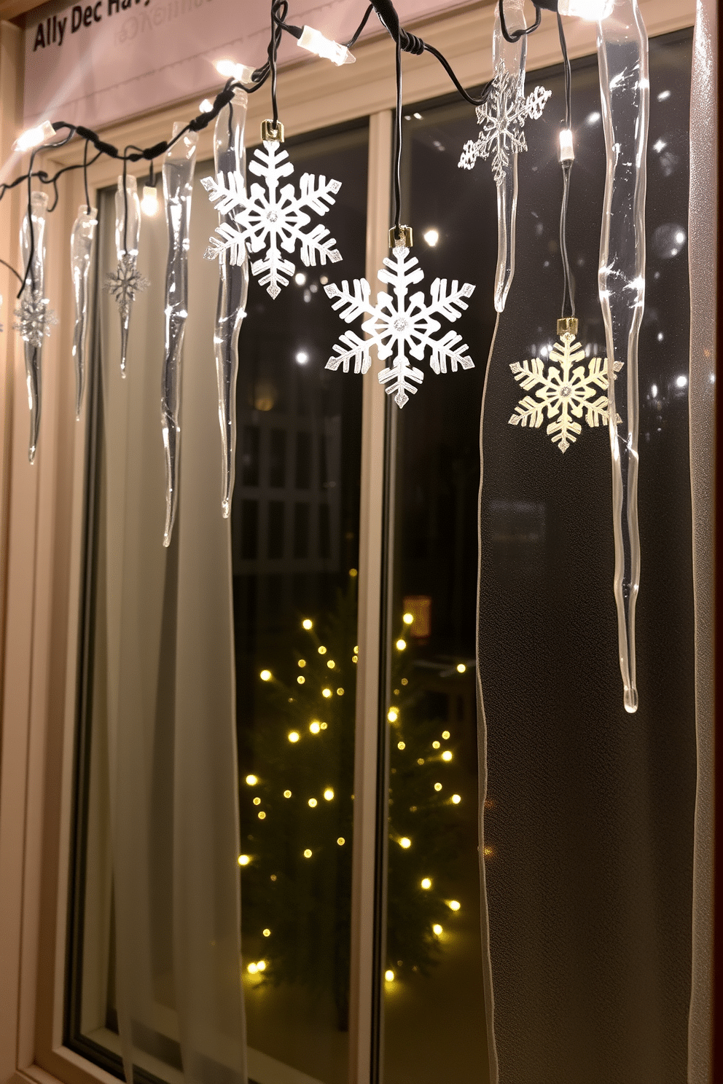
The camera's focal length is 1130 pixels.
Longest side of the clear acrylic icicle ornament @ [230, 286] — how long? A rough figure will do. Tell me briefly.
Looks like 237 mm.
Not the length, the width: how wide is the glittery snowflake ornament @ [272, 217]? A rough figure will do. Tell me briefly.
My estimate is 78 mm.
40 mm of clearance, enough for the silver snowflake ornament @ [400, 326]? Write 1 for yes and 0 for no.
0
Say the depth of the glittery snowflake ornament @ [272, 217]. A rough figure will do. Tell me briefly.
586 mm or so.
